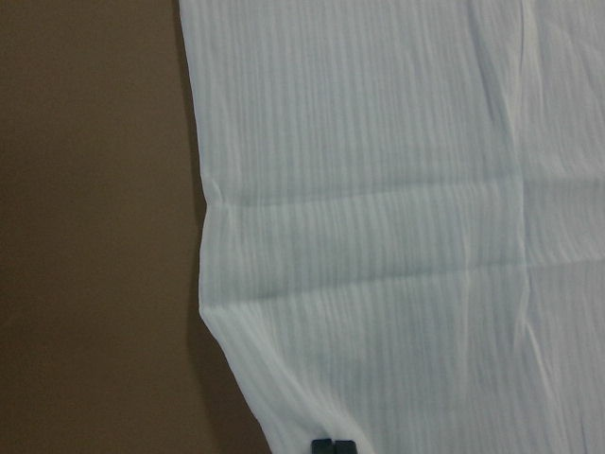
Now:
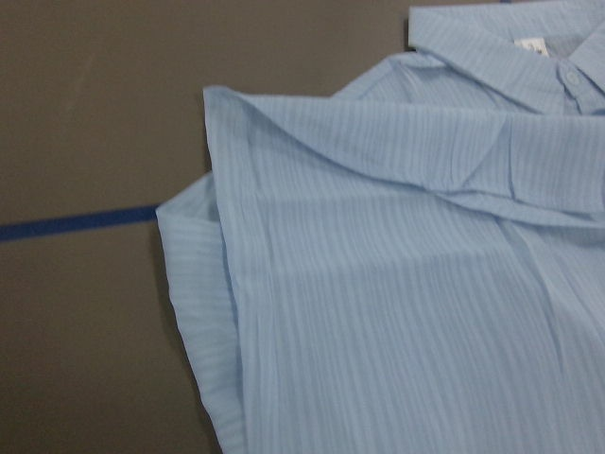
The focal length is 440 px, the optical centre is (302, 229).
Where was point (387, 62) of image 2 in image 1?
out of view
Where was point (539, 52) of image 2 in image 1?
out of view
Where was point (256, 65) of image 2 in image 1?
out of view
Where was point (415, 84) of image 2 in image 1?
out of view
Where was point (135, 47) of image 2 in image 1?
out of view
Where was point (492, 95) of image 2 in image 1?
out of view
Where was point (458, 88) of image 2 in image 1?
out of view
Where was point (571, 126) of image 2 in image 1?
out of view
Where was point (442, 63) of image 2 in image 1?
out of view
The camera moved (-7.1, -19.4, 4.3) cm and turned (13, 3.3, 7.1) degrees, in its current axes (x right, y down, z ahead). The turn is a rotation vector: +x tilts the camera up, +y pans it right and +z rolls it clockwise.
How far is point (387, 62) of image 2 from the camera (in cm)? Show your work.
In image 1: out of view, so can't triangulate
Estimated depth: about 30.8 cm
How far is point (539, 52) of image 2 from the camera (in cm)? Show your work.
In image 1: out of view, so can't triangulate
Estimated depth: about 33.1 cm
